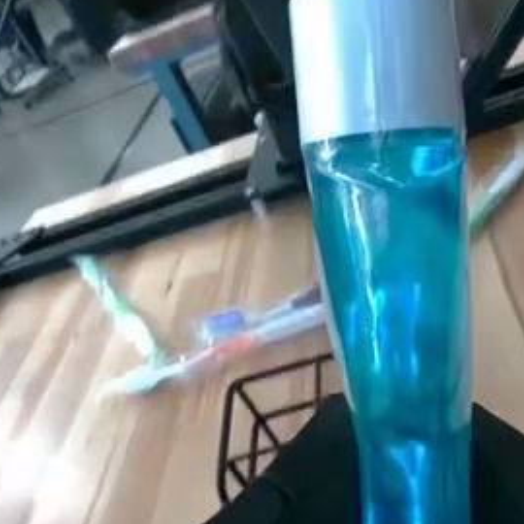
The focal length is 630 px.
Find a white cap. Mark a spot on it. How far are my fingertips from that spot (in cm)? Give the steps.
Where the fingertips would meet: at (406, 439), depth ≈ 11.0 cm
White cap: at (379, 57), depth ≈ 7.4 cm
Ahead = object depth - fingertip depth = 7.4 - 11.0 = -3.6 cm
Right of the fingertips ≈ -0.6 cm
Down from the fingertips ≈ -5.1 cm
Total distance = √(ahead² + right² + down²) = √((-3.6)² + (-0.6)² + (-5.1)²) = 6.3 cm
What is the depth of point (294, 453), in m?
0.084
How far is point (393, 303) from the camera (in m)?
0.077
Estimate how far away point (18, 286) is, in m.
0.664
